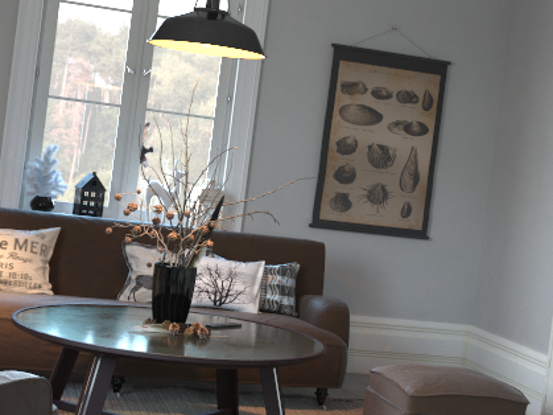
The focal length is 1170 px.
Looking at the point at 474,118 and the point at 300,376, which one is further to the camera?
the point at 474,118

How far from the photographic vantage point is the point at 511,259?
707 centimetres

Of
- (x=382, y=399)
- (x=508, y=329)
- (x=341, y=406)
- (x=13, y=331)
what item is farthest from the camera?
(x=508, y=329)

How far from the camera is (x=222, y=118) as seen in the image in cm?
709

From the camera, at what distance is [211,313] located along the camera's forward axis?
18.2 ft

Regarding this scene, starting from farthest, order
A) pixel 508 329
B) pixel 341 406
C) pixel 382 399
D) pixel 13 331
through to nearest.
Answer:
pixel 508 329
pixel 341 406
pixel 13 331
pixel 382 399

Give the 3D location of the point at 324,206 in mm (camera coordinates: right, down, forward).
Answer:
(295, -5, 7217)

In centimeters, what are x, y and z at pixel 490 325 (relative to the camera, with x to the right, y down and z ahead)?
(133, 74, 726)

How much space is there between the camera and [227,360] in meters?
4.34

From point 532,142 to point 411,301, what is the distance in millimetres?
1288

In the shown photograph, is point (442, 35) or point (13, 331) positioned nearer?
point (13, 331)

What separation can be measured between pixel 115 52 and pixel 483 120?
2.37 meters

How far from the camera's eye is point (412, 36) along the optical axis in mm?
7306

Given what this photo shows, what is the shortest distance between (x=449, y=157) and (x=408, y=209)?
1.42 ft

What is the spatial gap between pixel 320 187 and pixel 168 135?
977 millimetres

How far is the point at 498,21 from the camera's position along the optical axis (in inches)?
293

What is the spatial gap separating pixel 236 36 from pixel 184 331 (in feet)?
4.01

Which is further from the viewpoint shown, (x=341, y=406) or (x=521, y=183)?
(x=521, y=183)

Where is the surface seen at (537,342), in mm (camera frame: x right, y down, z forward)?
(1491, 771, 6627)

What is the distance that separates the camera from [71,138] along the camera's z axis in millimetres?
6894

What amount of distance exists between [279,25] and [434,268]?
1.83 metres

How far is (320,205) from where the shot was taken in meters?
7.21

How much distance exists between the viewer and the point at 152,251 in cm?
618
